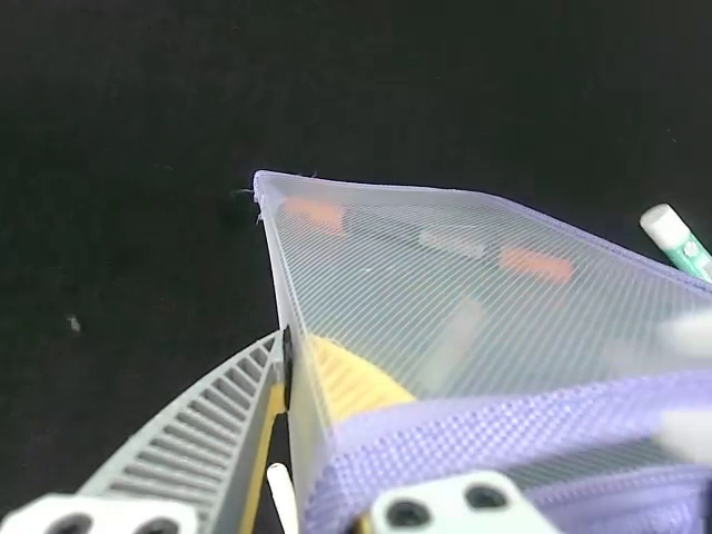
- What depth does the camera see point [62, 60] at? Roughly is fine.
- ~260 mm
- Camera-to-point [190, 315] range? Roughly is fine.
- ~282 mm
- how far away is point [191, 121] from the camera in this shot
Roughly is fine.
- ~276 mm
- Which is nearer in depth, point [90, 159] or point [574, 437]?
- point [574, 437]
- Can you tell how far point [306, 230] is from the camera? Roughly is fine.
- ~248 mm
- If you measured straight from point [306, 230] to point [332, 353] with a ruler, what would you get? Roughly is fine.
- ~134 mm
